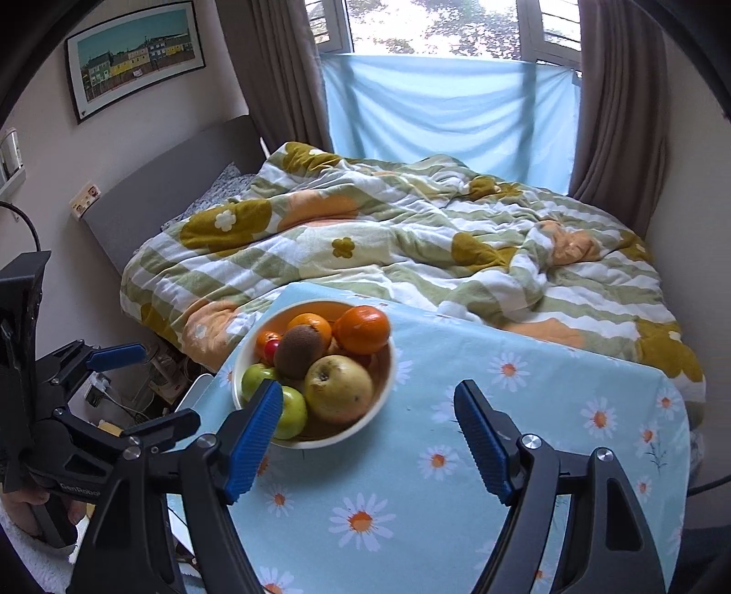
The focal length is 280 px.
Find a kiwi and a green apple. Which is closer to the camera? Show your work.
Kiwi: pixel (300, 345), depth ≈ 28.5 cm
Green apple: pixel (293, 419), depth ≈ 24.8 cm
Compare the depths: 24.8 < 28.5
Answer: green apple
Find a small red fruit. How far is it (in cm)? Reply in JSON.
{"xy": [272, 345], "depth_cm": 31.9}
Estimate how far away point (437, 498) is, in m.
0.230
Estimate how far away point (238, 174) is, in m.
1.243
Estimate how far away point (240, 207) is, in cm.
84.0
